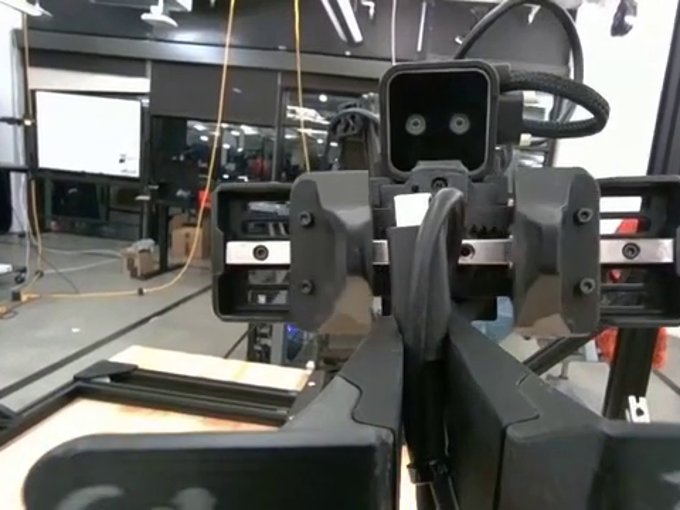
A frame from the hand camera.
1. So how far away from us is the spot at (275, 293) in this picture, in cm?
19.7 centimeters
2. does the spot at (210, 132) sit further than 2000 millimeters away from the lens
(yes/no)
yes
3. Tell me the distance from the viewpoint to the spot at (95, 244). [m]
5.118 meters
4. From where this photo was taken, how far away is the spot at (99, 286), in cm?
412.7 centimeters
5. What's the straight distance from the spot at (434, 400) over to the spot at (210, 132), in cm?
485.6 centimeters
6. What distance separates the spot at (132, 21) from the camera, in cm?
458.5 centimeters
